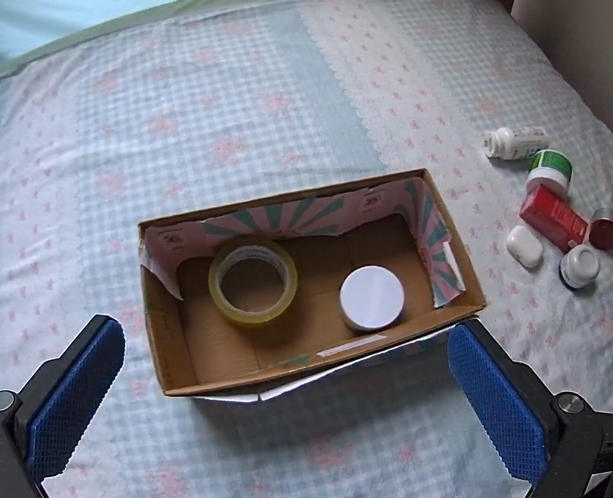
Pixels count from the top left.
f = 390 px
What's the distance from my viewpoint to the point at 412,253? Report lengths in m. Format: JSON
Answer: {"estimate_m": 0.471}
Based on this photo, what's the distance between the point at 177,226 and the point at 403,167? Report lengths in m. Format: JSON
Answer: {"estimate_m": 0.313}
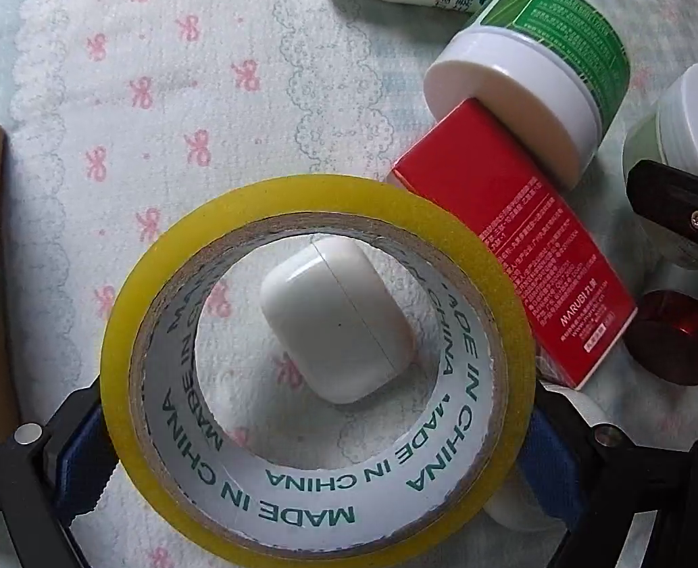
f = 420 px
What's the distance from my viewpoint to the point at 237,130? Report lengths in m. Format: JSON
Answer: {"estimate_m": 0.156}
Based on this photo, what's the distance between the point at 2,69 and the point at 65,327? Report lengths in m. Format: JSON
Answer: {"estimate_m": 0.145}
